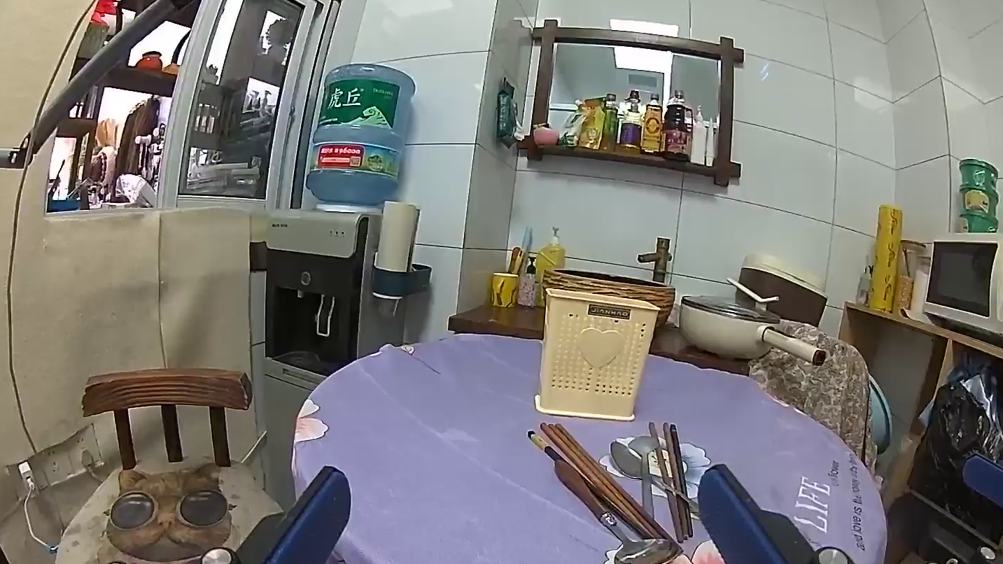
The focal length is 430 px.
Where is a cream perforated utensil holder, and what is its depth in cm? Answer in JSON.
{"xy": [598, 337], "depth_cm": 52.6}
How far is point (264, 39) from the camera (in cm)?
84.5
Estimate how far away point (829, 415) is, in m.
0.908
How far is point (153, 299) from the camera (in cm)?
68.4
